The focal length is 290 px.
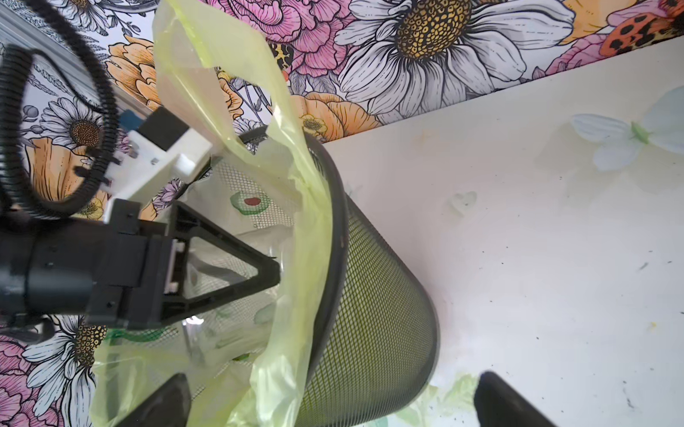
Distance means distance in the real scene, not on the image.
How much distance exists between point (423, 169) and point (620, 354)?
0.969 feet

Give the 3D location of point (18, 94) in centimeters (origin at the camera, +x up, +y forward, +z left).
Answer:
(5.5, 13.9, 16.1)

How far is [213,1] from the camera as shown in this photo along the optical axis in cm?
41.3

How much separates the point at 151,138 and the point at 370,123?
42.0 centimetres

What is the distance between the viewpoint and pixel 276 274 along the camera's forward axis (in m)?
0.213

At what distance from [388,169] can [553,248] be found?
0.253 m

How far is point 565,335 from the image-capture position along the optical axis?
0.296 m

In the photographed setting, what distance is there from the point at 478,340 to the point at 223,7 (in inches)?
21.08

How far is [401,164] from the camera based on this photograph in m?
0.490

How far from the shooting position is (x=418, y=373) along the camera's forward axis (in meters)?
0.306

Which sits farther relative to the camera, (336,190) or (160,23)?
(160,23)

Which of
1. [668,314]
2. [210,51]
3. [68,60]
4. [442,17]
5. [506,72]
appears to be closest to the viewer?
[210,51]

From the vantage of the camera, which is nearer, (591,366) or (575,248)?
(591,366)

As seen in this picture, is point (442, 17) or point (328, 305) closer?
point (328, 305)

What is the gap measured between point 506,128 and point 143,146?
1.437 feet

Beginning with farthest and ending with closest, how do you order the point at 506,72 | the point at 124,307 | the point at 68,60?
the point at 68,60 → the point at 506,72 → the point at 124,307

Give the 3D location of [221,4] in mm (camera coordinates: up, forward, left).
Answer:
(280, 416, 174)

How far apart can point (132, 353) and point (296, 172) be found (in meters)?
0.181

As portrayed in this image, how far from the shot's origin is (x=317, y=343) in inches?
5.11

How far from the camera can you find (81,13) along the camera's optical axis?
463 mm

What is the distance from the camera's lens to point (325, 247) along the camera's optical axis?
0.147m

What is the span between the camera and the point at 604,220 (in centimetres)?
31.9

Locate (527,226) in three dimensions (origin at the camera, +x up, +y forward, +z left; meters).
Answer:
(-0.015, 0.355, -0.222)
